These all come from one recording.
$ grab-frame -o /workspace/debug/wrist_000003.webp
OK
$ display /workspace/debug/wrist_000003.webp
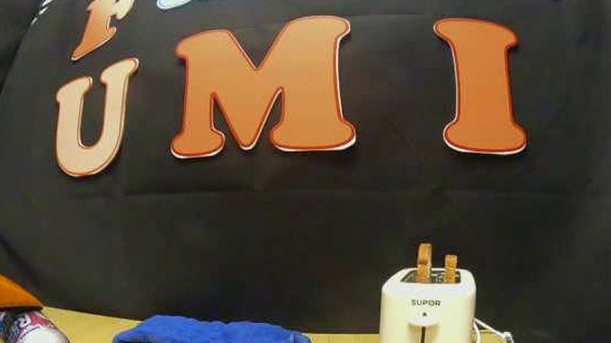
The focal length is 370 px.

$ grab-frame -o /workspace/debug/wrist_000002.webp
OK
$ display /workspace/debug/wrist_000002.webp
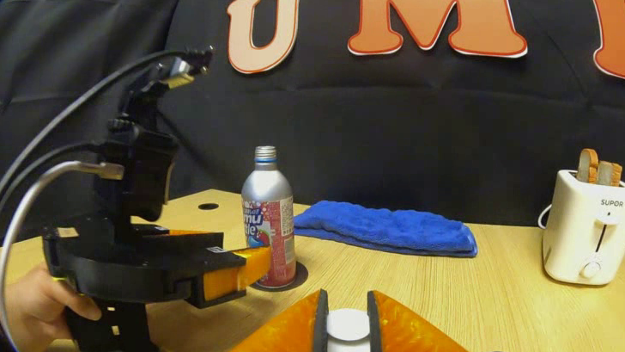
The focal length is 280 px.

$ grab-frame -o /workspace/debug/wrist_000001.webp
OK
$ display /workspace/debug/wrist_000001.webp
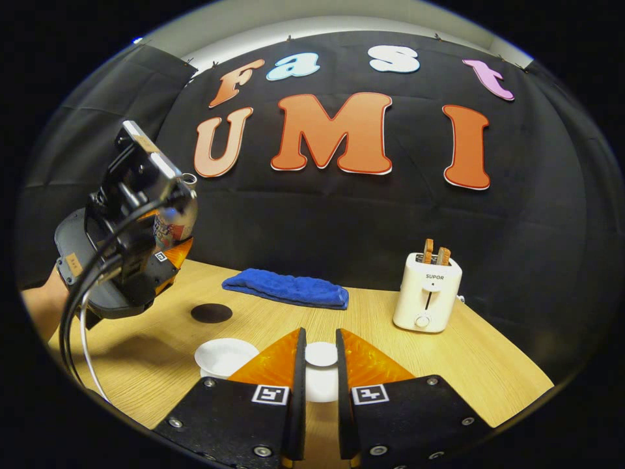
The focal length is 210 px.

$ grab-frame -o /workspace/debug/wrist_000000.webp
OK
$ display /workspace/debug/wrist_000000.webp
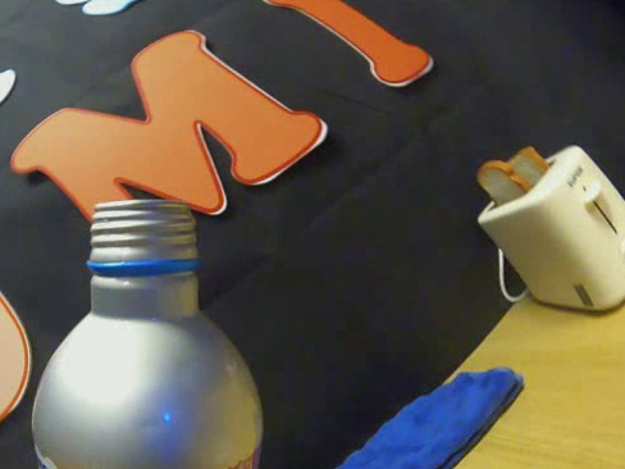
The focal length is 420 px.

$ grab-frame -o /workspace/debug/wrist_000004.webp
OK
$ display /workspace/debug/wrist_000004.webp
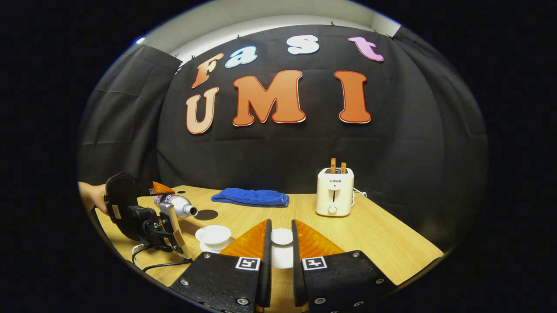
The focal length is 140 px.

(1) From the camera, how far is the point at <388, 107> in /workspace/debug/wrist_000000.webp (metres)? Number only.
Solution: 0.610
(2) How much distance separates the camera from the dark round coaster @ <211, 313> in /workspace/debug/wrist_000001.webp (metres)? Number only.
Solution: 0.399
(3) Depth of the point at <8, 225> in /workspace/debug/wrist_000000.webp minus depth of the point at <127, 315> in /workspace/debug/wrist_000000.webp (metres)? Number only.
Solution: 0.332
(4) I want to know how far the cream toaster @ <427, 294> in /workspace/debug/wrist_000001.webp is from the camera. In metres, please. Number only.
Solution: 0.327
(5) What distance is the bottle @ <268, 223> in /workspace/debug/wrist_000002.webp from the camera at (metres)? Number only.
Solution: 0.311
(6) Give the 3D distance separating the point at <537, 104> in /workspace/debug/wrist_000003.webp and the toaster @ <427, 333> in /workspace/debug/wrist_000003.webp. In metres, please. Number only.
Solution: 0.472
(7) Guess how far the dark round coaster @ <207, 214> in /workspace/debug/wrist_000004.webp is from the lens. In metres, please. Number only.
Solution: 0.436
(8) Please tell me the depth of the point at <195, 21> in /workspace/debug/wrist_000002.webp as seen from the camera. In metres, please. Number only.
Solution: 0.796
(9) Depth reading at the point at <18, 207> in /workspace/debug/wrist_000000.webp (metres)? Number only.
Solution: 0.427
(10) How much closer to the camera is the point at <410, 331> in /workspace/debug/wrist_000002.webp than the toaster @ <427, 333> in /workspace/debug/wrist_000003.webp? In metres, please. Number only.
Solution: 0.248
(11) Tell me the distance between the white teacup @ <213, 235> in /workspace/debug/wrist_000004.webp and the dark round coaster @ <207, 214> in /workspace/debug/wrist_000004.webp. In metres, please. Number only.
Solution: 0.251
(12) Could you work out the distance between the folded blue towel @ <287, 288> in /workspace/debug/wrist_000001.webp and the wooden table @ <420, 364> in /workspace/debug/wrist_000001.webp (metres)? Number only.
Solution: 0.402
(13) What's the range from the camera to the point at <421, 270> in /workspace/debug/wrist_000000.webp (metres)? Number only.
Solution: 0.529
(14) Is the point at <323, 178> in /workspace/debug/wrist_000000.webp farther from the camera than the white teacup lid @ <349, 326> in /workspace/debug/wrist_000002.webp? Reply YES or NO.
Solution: YES
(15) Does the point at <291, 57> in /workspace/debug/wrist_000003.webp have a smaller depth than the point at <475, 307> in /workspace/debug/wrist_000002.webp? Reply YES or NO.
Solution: NO
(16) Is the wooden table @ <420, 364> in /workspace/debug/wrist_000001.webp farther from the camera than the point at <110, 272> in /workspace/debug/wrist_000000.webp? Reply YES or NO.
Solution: YES
